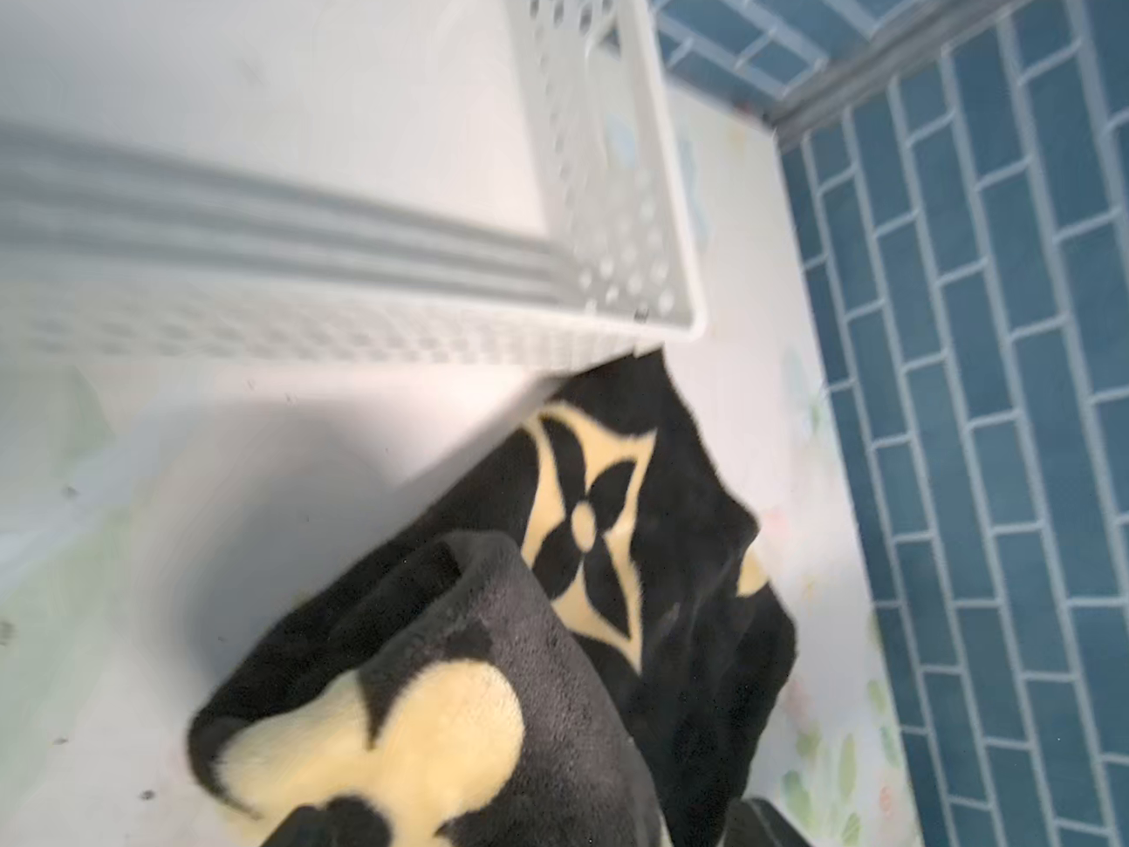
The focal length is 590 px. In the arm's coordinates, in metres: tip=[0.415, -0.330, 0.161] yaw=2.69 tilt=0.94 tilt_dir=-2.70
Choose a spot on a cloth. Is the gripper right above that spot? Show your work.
Cloth: pixel (598, 490)
Spot straight below the gripper: (377, 730)
Error right in the image ≈ 0.149 m
Error up in the image ≈ 0.077 m
Image right, in the arm's axes = (cos(yaw), sin(yaw)) = (cos(2.69), sin(2.69)) = (-0.900, 0.436)
Image up, in the arm's axes = (-sin(yaw), cos(yaw)) = (-0.436, -0.900)
Move = error right × image right + error up × image up = 0.149 × (-0.900, 0.436) + 0.077 × (-0.436, -0.900) = (-0.168, -0.004) m
Target = tip + move = (0.415, -0.330) + (-0.168, -0.004) = (0.247, -0.334) m
Distance to move = √((-0.168)² + (-0.004)²) = 0.168 m
Lined up (within 0.02 m)? 0.168 ≥ 0.02, so no
